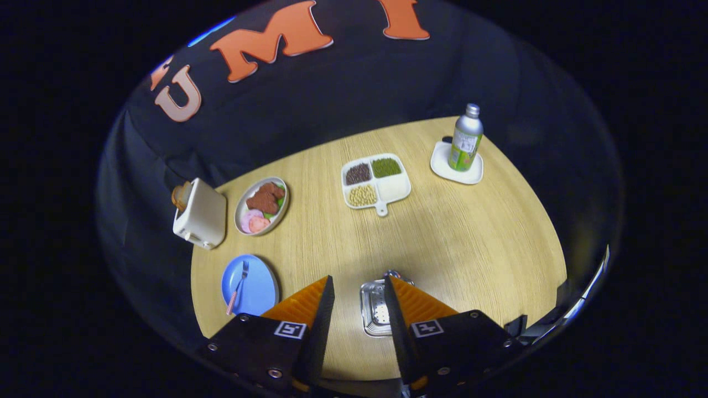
Can I get the width of the small white tray @ (382, 183)? Reply in plain English.
=> Close to 15.4 centimeters.
